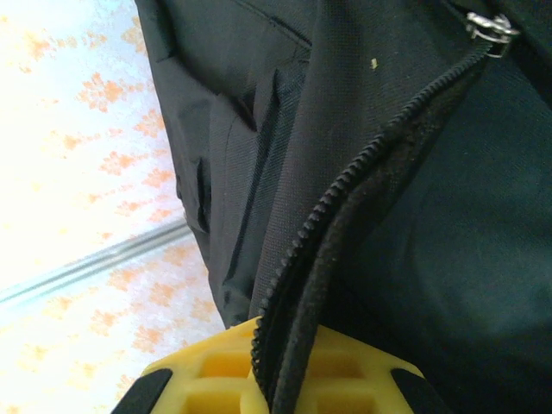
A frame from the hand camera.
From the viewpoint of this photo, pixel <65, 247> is 25 inches away.
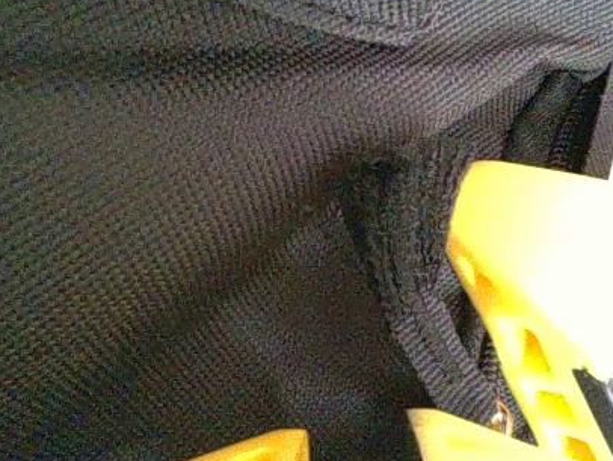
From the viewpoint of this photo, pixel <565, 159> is 4 inches away.
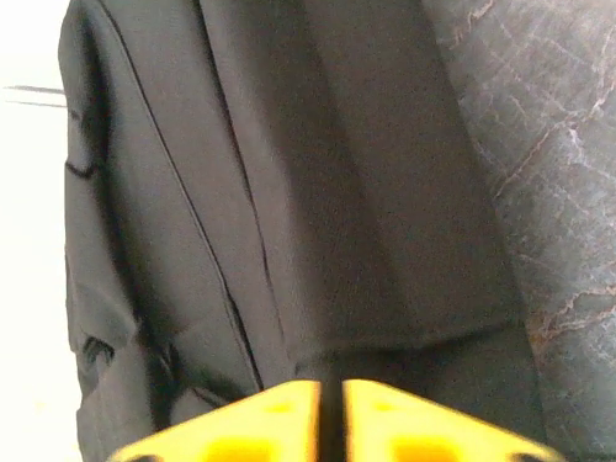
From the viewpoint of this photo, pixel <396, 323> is 5 inches away.
